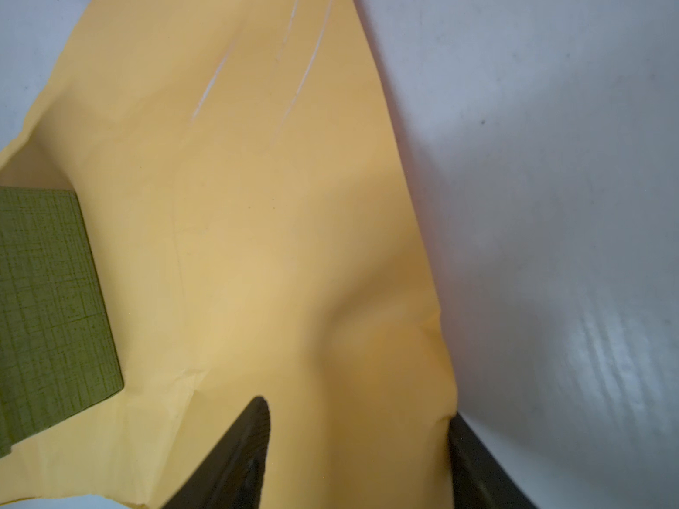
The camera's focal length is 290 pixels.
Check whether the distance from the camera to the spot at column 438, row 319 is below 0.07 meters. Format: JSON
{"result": false}
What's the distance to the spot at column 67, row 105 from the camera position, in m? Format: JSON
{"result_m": 0.187}
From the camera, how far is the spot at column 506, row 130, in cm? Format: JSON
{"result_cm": 8.3}
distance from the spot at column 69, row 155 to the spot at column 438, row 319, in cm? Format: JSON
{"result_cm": 24.0}
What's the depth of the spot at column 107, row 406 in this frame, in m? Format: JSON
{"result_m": 0.202}
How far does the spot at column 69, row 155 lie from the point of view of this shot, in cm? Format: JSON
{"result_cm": 19.2}
